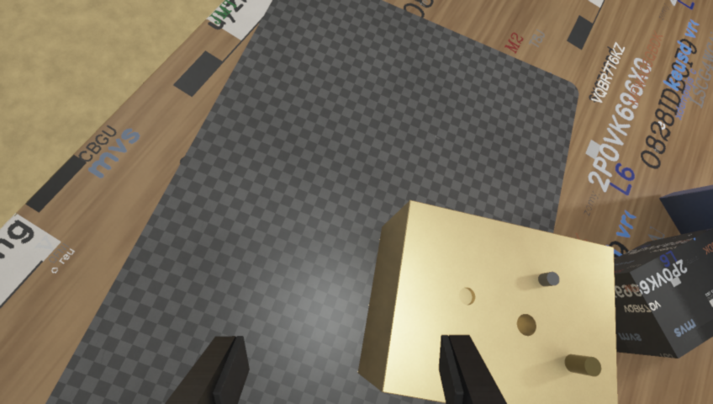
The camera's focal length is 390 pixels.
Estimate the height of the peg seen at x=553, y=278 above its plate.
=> 0.8cm
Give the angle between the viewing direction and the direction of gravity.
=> 19 degrees
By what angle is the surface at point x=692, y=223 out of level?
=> 57 degrees
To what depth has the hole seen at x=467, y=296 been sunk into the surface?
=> 0.4cm
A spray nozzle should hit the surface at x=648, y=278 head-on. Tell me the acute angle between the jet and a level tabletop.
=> 90 degrees
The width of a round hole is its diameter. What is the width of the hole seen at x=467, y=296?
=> 1.0cm
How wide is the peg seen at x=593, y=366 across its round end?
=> 1.0cm
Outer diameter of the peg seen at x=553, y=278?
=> 0.8cm
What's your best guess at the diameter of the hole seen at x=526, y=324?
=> 1.2cm
